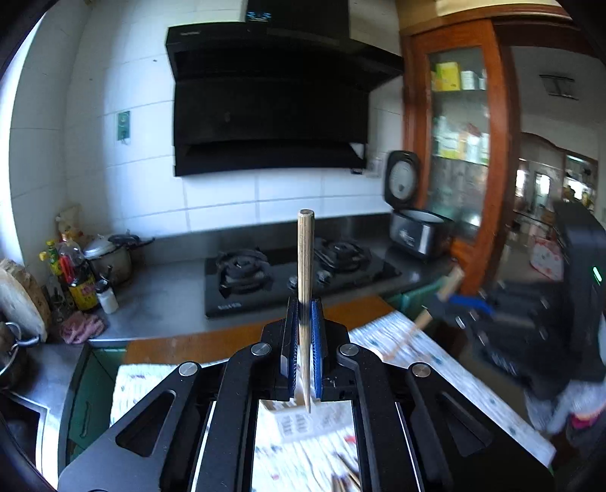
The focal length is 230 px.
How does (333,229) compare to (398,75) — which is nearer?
(398,75)

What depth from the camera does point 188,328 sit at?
1.887 ft

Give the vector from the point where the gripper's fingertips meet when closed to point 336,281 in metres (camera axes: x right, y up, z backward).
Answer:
(0.112, -0.099, -0.722)

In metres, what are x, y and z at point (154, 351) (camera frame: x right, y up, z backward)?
(-0.385, -0.272, -0.456)

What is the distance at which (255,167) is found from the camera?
0.928m

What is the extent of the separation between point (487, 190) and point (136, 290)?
1.520m

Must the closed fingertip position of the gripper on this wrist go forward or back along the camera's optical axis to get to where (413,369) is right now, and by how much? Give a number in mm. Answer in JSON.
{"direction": "back", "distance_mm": 69}

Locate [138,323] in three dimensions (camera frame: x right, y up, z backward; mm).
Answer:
(-516, -244, -554)

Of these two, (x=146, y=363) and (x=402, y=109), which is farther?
(x=402, y=109)

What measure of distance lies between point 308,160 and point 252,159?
0.252 meters

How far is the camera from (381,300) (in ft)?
2.326

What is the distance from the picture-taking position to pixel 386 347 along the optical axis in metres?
0.509

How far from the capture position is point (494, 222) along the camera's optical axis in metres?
0.782

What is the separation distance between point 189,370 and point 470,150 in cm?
128.1

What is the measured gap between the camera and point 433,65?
871 mm

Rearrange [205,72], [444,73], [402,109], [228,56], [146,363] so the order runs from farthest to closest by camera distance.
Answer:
[402,109]
[444,73]
[205,72]
[228,56]
[146,363]

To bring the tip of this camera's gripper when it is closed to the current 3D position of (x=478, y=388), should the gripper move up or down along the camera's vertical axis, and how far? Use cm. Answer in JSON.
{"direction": "down", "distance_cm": 28.5}

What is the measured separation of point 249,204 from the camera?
1037mm

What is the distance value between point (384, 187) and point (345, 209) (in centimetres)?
25.2

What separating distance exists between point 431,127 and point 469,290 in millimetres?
887

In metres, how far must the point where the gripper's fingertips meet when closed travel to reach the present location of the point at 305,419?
0.250

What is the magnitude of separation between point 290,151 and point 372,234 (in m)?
0.667

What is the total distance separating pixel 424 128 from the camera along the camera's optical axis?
3.497ft

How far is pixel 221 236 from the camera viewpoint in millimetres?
1015

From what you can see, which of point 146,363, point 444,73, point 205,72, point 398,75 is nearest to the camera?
point 146,363

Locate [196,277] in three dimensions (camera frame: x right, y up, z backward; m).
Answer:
(-0.427, -0.127, -0.840)

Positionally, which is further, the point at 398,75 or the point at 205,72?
the point at 398,75
